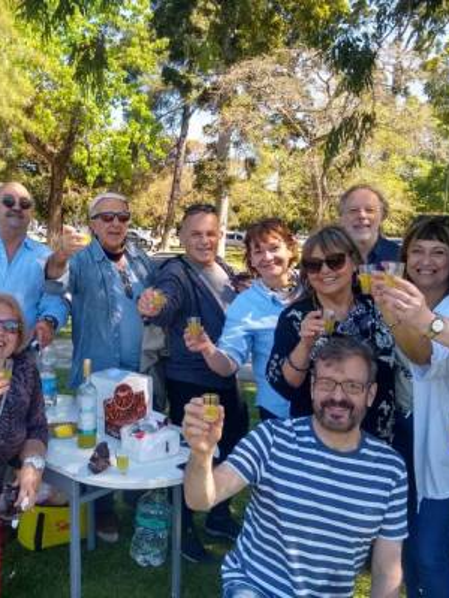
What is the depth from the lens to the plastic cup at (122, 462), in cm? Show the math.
Opposite edges: (122, 449), (121, 473)
Actual span parallel to the image plane ≈ 11.9 cm
Apparent span = √((122 - 121)² + (473 - 449)²) = 24 px
Focal length ≈ 570 px
Depth = focal length · actual span / apparent span = 570 · 11.9 / 24 = 282.6 cm
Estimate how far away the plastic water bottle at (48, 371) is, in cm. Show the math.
Opposite edges: (46, 346), (51, 405)
Actual span parallel to the image plane ≈ 38.6 cm
Apparent span = √((51 - 46)² + (405 - 346)²) = 59 px
Depth = focal length · actual span / apparent span = 570 · 38.6 / 59 = 372.9 cm
